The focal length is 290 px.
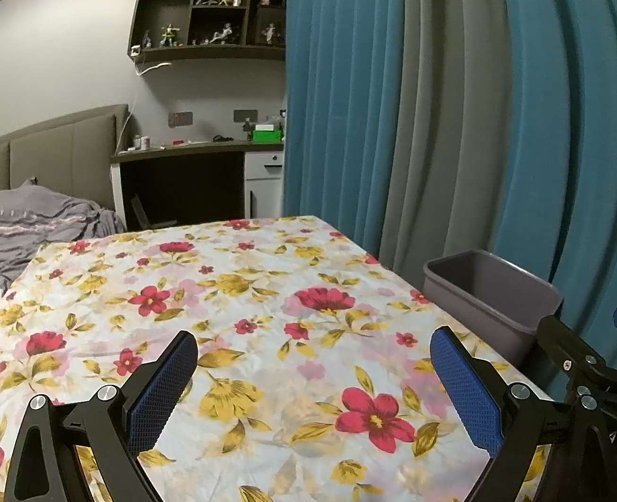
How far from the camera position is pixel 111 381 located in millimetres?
240

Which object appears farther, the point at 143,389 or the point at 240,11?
the point at 240,11

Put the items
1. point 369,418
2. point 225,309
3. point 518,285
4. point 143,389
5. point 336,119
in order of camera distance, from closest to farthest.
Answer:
point 143,389, point 369,418, point 225,309, point 518,285, point 336,119

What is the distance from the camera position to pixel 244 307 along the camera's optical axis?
15.66 inches

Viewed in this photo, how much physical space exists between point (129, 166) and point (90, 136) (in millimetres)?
398

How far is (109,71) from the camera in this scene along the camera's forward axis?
129.2 cm

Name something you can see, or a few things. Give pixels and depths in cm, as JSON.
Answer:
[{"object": "floral cloth", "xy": [270, 331], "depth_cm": 35.6}]

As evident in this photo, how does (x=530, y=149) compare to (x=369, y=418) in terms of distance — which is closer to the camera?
(x=369, y=418)

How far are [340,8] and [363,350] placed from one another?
3.640 feet

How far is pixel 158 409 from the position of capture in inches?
2.73

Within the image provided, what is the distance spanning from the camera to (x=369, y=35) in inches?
26.80

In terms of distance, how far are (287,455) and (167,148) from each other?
1.478 meters

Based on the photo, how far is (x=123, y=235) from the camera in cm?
62.5

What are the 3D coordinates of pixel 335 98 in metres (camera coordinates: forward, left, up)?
(0.929, -0.095, 0.548)

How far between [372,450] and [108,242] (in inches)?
26.98

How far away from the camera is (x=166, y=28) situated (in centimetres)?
126.1

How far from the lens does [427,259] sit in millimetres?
668

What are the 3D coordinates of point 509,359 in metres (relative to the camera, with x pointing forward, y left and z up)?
(0.316, -0.285, -0.155)
